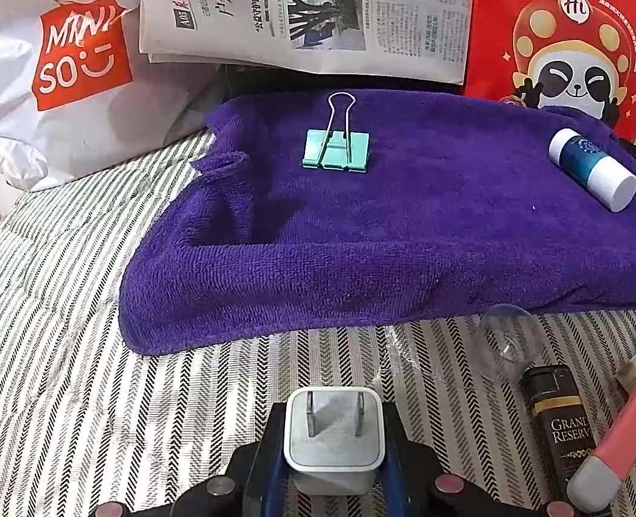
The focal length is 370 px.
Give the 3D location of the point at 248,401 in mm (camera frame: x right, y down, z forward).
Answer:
(-26, 51, 126)

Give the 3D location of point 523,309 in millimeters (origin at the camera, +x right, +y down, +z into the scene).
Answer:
(89, 19, 142)

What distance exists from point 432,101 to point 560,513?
29.6 centimetres

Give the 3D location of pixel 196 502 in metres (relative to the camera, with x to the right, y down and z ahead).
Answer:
(-0.026, 0.049, 0.061)

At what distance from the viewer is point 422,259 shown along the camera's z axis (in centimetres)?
12.8

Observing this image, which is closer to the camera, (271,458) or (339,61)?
(271,458)

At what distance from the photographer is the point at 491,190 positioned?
0.223m

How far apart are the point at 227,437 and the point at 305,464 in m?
0.044

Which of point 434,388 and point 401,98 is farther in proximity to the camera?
point 401,98

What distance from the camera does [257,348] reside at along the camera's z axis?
0.143m

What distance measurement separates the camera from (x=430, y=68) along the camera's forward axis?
282mm

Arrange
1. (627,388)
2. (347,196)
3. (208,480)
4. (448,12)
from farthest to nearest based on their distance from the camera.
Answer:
(448,12) → (347,196) → (627,388) → (208,480)

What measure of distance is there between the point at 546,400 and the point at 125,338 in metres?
0.171

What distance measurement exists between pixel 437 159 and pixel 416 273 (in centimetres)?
15.5

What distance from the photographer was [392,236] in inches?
7.35

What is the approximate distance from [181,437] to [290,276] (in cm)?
7.0

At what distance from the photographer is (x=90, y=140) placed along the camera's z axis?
0.257 meters

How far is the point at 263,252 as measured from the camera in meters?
0.130

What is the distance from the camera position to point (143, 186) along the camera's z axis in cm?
25.8

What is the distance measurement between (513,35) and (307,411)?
1.124 feet

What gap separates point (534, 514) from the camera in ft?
0.181

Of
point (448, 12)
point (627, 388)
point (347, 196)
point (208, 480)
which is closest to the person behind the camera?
point (208, 480)
